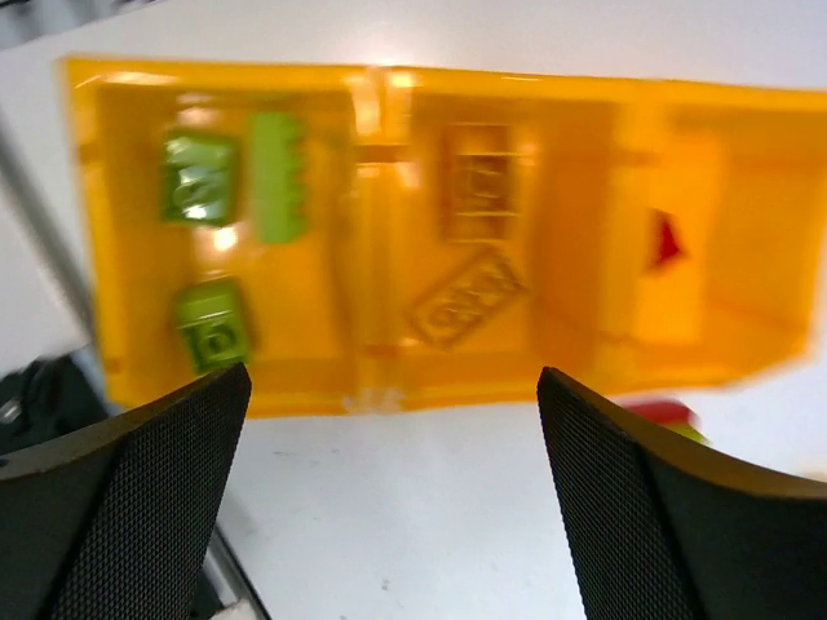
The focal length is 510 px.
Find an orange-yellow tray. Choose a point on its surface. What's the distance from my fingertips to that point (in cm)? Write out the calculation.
Where the fingertips would meet: pixel (391, 373), depth ≈ 14.9 cm
Orange-yellow tray: pixel (613, 231), depth ≈ 24.0 cm
Ahead = object depth − fingertip depth = 24.0 − 14.9 = 9.1 cm
Right of the fingertips ≈ 10.2 cm
Down from the fingertips ≈ -5.6 cm
Straight-line distance = √(ahead² + right² + down²) = √(9.1² + 10.2² + (-5.6)²) = 14.8 cm
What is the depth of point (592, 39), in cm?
29.1
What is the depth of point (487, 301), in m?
0.30
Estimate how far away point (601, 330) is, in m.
0.25
